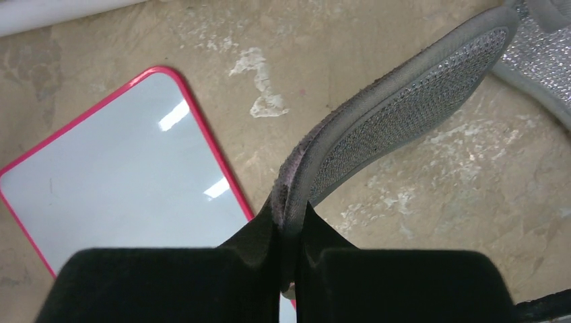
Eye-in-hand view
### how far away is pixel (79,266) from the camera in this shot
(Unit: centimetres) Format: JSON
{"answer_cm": 3.3}

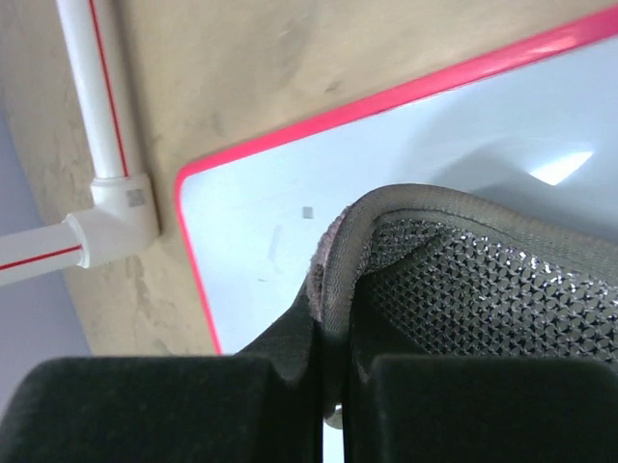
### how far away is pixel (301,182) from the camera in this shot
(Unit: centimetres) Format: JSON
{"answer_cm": 16.2}

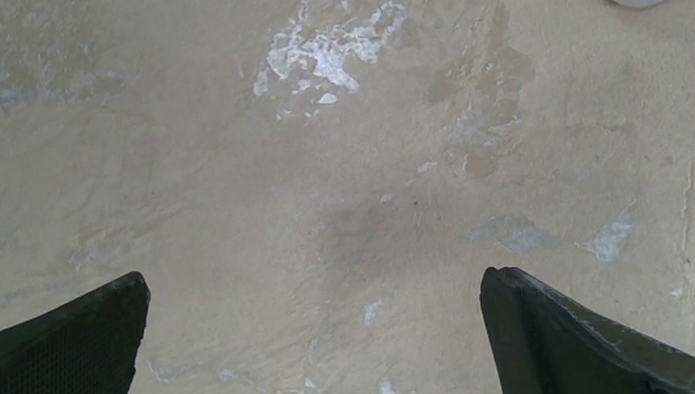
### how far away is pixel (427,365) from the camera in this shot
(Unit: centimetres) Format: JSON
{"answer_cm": 25.2}

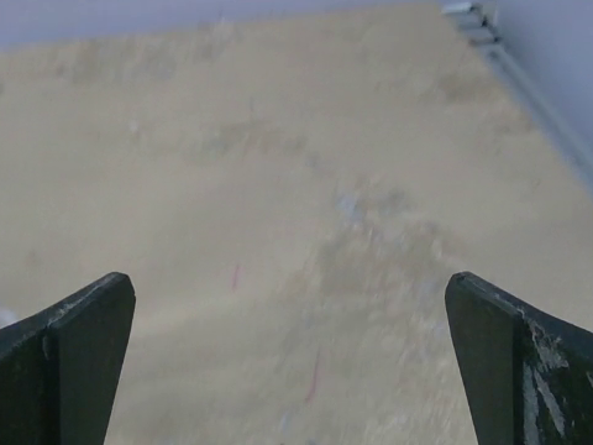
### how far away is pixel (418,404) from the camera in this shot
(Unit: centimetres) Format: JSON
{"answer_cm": 24.9}

